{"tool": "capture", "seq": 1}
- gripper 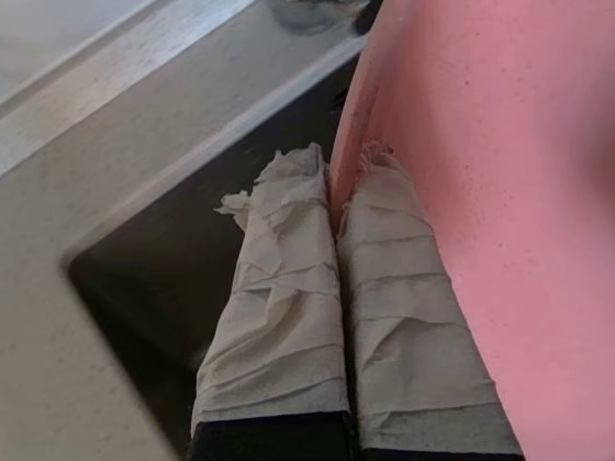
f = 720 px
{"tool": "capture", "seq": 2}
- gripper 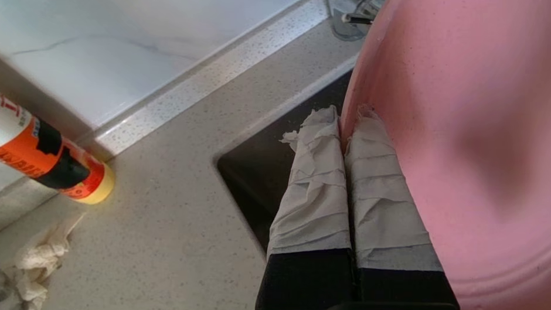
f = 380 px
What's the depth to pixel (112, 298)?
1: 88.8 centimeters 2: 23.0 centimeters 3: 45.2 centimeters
3
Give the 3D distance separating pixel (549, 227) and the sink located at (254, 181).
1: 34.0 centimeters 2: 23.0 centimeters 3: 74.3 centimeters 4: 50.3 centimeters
1
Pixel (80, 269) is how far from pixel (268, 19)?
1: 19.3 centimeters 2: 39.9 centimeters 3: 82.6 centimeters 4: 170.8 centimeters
2
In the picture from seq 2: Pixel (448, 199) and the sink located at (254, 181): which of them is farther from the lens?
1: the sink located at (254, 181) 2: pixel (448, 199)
1
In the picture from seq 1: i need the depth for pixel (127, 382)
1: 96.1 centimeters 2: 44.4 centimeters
2
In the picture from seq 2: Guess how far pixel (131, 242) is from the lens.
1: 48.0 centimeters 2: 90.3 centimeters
1
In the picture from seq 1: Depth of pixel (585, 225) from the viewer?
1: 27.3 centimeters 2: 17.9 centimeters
2
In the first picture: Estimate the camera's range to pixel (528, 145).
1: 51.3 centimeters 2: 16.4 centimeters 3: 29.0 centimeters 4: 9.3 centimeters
2
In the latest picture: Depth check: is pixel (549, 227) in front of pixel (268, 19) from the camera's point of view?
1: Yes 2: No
1
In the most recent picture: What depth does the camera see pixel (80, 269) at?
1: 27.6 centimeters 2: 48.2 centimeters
2
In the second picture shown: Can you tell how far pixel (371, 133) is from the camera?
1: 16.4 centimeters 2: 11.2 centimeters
2
